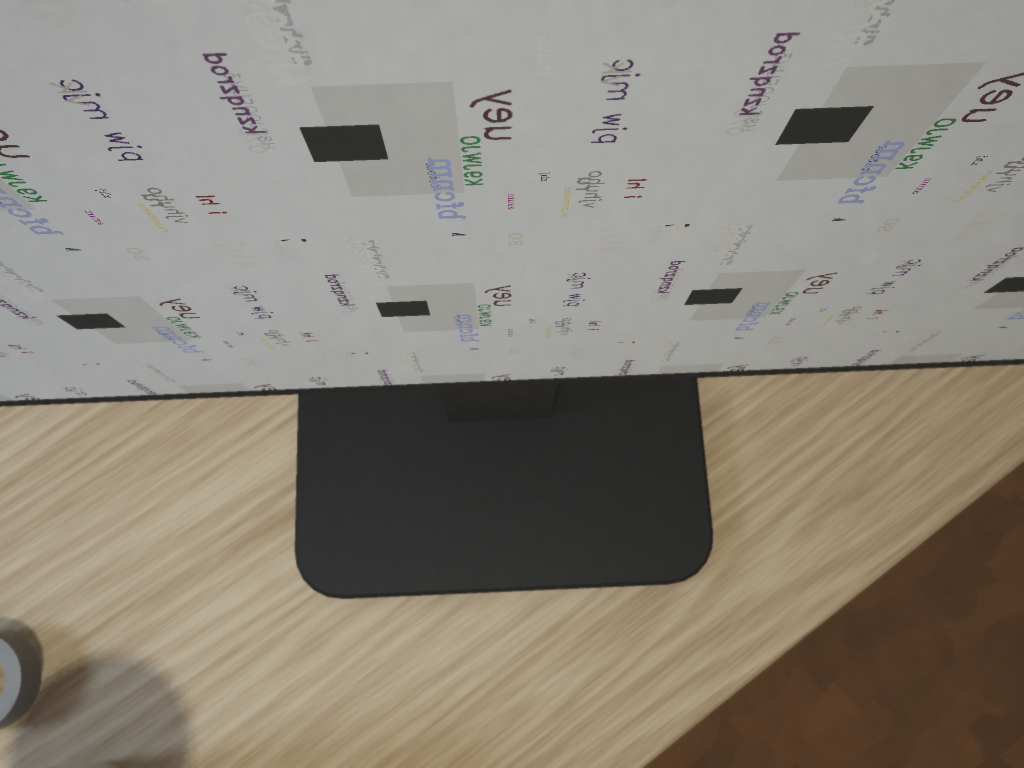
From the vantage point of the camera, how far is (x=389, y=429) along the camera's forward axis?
1.502 ft

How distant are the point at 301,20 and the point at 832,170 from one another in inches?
4.59

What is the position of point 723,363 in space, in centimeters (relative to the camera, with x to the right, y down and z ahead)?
(8.3, -0.8, 33.2)

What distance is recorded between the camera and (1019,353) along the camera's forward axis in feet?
1.11

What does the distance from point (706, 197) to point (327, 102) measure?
0.09 meters

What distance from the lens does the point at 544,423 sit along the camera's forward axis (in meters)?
0.46

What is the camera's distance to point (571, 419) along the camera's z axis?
459 mm

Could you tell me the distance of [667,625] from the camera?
1.448 feet

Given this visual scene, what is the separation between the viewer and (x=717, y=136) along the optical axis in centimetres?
17.0

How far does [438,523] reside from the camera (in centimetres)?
44.5

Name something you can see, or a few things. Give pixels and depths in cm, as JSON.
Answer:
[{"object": "monitor", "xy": [502, 244], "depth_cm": 21.5}]

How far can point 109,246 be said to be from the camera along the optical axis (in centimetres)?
20.7

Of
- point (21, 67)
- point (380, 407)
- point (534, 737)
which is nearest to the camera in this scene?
point (21, 67)

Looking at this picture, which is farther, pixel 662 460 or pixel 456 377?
pixel 662 460

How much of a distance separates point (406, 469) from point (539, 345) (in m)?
0.18

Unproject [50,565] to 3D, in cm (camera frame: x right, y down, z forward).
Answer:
(-24.4, 9.6, 44.9)

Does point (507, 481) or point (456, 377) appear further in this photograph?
point (507, 481)

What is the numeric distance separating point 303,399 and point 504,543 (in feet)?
0.44
